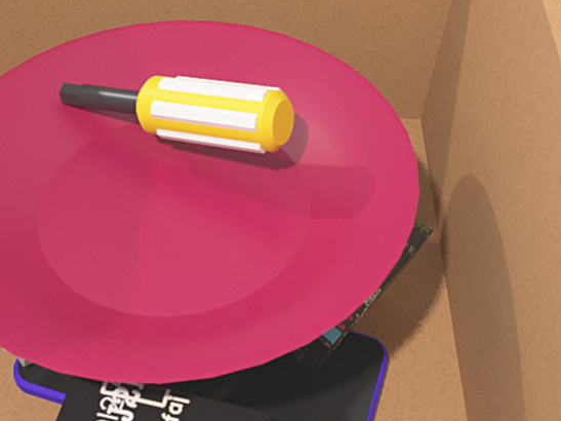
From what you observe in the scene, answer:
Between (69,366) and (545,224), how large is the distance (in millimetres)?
164

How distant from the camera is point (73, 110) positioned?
16.38 inches

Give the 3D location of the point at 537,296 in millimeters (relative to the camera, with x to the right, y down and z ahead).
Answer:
(89, 29, 342)

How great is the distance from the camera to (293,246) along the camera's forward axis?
1.222 ft

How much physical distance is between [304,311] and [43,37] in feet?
0.765

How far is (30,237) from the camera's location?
1.231 ft

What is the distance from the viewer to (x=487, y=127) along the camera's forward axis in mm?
410

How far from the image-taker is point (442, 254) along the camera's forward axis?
1.581 ft

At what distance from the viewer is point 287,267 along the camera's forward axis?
1.198 feet

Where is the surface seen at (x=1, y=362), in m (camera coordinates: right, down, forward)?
(-0.120, 0.066, 0.428)

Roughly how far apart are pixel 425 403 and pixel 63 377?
0.510ft

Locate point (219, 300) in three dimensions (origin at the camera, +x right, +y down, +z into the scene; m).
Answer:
(-0.022, 0.032, 0.356)

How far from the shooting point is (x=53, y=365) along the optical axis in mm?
314

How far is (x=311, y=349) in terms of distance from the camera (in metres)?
0.392

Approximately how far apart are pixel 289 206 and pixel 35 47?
186 millimetres

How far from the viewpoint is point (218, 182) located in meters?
0.396
